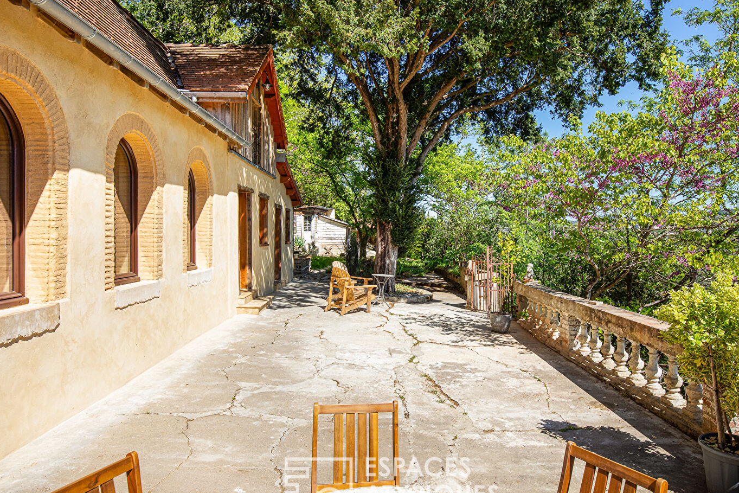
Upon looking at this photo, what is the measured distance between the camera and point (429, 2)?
10891 millimetres

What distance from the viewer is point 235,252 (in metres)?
9.78

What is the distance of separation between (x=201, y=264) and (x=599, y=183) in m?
6.76

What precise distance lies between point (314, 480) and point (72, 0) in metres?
6.76

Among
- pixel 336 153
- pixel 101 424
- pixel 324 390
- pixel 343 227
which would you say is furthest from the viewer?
pixel 343 227

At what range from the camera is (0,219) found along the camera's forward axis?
3.93m

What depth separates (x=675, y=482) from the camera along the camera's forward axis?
3128 mm

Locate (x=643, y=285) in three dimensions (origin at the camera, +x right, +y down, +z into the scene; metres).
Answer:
(5.27, 0.75, 8.43)

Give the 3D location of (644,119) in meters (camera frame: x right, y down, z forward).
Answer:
(4.06, -1.88, 6.42)

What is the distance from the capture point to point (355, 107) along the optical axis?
15935mm

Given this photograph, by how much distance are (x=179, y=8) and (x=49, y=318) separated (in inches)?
512

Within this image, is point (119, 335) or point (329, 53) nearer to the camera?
point (119, 335)

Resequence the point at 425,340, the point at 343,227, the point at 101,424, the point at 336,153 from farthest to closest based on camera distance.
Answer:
the point at 343,227 > the point at 336,153 > the point at 425,340 > the point at 101,424

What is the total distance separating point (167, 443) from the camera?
381cm

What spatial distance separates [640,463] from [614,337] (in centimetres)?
360

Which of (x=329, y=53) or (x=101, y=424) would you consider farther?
(x=329, y=53)

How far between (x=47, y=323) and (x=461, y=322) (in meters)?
7.37

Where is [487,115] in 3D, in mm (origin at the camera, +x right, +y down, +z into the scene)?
(4175, -4615, 15617)

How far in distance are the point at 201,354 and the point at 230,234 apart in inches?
132

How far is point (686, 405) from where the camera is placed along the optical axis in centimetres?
405

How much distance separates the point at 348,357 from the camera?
6.60 m

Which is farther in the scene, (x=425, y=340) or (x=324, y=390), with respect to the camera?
(x=425, y=340)

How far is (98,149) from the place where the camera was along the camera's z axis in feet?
15.7
